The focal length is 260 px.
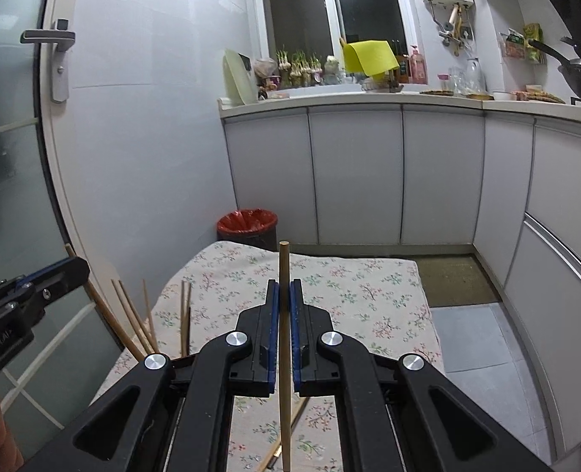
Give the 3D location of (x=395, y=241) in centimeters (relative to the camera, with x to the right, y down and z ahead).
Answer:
(49.9, 3.0, 117.7)

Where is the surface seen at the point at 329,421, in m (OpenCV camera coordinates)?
(0.058, 0.273, 0.311)

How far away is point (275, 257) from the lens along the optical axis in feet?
2.405

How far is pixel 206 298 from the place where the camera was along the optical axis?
60.3 cm

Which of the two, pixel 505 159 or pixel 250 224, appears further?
pixel 250 224

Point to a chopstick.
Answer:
[285, 354]

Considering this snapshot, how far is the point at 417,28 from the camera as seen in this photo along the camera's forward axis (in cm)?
110.3

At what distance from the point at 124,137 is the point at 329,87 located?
4.188ft

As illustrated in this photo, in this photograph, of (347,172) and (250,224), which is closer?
(347,172)

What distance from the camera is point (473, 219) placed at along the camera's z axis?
1026 millimetres

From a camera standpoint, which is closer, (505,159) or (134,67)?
(134,67)

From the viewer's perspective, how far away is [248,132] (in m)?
1.101

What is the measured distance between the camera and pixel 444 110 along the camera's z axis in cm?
85.8

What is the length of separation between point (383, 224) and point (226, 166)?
782mm

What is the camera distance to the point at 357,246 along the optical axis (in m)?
1.232

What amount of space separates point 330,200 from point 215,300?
29.12 inches

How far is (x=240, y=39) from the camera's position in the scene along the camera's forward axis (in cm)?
119.2

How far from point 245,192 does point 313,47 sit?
1105 millimetres
